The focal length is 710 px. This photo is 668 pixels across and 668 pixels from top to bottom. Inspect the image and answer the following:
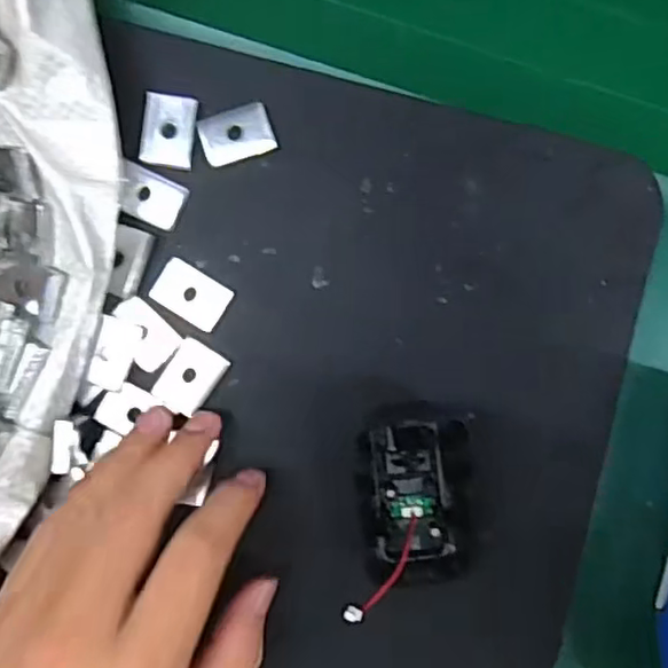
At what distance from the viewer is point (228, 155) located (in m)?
0.287

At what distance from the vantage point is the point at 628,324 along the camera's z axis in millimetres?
294

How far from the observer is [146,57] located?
0.284m

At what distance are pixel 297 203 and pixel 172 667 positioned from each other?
17.4 centimetres

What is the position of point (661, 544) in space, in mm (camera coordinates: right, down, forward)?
(139, 89, 298)

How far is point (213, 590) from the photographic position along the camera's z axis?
0.803 ft

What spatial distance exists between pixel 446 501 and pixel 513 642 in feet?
0.237

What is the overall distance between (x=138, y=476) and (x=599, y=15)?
0.933ft

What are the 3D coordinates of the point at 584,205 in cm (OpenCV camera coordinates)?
(10.5, -5.4, 28.9)

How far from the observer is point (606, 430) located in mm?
295

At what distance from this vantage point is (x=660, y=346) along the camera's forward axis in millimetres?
294

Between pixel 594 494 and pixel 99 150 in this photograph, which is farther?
pixel 594 494

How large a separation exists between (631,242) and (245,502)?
0.188m

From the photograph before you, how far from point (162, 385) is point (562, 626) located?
195mm

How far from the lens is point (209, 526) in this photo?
0.250m

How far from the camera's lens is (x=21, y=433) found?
262mm

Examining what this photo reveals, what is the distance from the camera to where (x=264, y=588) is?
0.276 metres

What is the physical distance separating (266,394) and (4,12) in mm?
168

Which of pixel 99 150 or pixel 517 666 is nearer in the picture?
pixel 99 150

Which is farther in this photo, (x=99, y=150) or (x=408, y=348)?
(x=408, y=348)

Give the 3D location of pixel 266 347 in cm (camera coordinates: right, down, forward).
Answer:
(-2.8, 0.5, 29.5)
